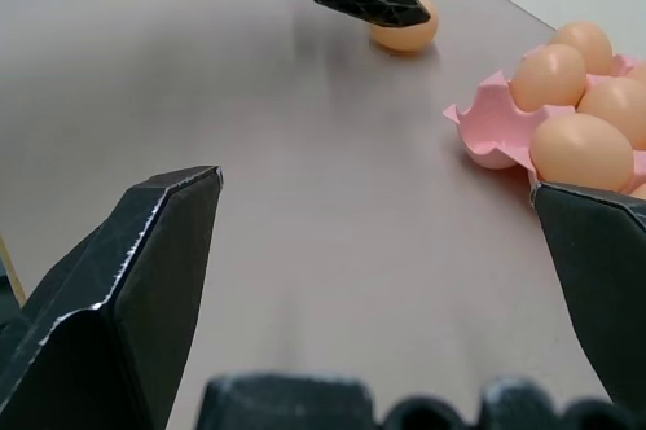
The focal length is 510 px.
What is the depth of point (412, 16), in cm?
31.0
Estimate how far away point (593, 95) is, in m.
0.275
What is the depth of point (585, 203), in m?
0.085
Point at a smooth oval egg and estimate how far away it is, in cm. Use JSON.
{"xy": [550, 77], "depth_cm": 28.6}
